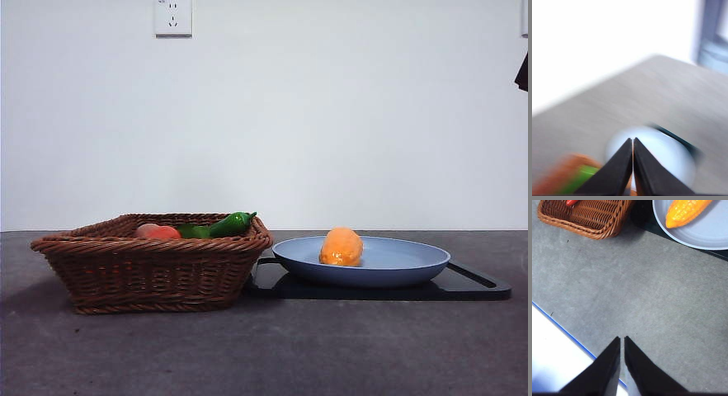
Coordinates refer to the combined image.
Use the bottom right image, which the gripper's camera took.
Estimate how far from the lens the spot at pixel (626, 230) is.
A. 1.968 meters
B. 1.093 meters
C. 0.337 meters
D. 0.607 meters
C

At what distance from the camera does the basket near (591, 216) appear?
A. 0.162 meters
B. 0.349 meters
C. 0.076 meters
B

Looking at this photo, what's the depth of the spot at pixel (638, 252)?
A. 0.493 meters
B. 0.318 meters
B

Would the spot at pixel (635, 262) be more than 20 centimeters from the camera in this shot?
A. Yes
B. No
A

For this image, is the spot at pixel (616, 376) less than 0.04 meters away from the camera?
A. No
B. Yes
A

